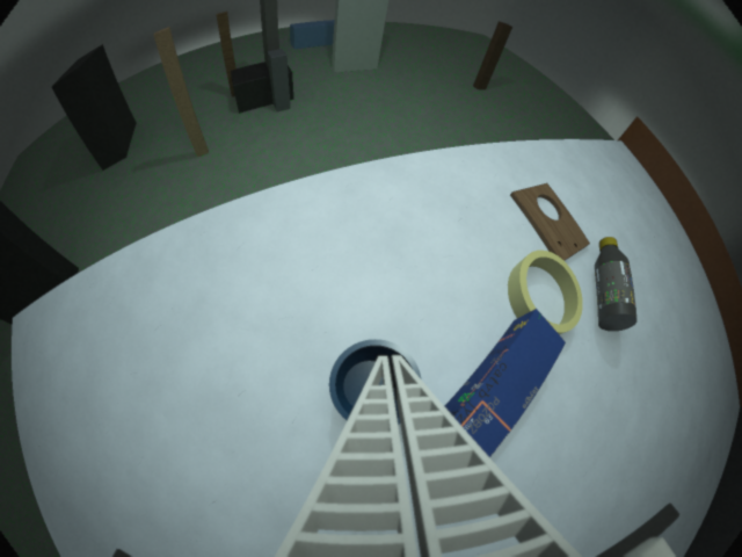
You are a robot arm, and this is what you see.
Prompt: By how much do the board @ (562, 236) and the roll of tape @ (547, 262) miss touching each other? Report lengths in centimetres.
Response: 1.4

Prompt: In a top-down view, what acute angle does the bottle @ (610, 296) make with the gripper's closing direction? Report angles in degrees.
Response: 71

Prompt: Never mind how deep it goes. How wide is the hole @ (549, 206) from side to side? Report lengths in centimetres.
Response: 4.4

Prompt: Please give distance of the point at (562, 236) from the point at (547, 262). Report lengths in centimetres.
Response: 7.0

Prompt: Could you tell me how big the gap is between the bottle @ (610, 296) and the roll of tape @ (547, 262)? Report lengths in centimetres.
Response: 4.0

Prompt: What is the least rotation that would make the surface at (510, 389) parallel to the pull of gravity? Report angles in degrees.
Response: 90

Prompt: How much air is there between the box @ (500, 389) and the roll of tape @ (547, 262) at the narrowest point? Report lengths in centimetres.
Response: 0.4

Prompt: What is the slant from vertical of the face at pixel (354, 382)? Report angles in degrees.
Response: 90

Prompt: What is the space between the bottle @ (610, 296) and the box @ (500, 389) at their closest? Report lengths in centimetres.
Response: 9.7

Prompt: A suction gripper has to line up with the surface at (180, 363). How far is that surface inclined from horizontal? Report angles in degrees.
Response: 0

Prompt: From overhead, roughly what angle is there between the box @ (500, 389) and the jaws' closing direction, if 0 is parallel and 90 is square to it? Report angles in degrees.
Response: 42

